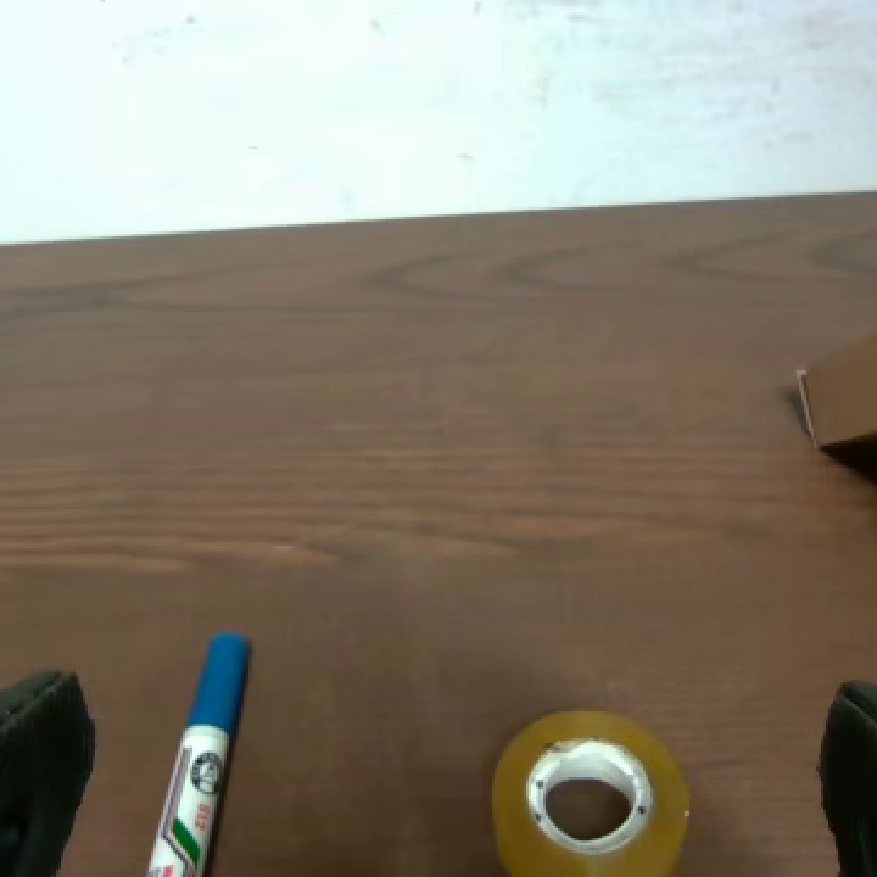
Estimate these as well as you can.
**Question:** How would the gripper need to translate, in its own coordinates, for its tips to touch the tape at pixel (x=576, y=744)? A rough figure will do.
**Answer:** Right: 4 cm / down: 12 cm / forward: 10 cm.

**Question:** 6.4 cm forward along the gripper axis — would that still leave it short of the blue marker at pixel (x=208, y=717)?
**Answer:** Yes.

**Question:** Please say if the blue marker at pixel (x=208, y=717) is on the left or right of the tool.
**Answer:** Left.

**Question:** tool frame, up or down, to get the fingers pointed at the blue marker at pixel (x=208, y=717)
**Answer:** Down.

